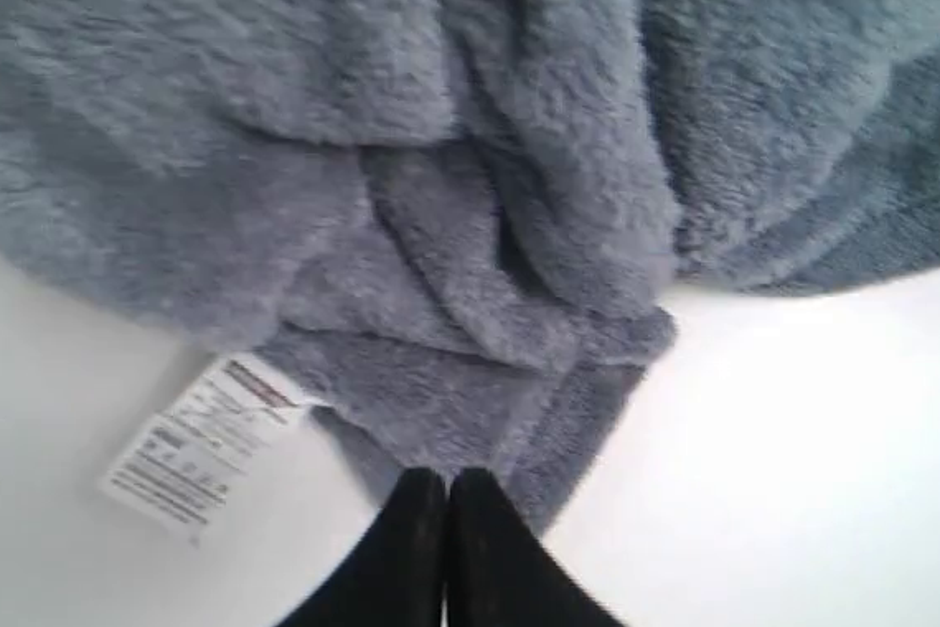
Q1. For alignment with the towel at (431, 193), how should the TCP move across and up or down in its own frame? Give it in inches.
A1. 0.1 inches left; 1.6 inches up

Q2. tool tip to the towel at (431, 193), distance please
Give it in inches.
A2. roughly 3.9 inches

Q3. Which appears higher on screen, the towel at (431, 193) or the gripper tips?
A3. the towel at (431, 193)

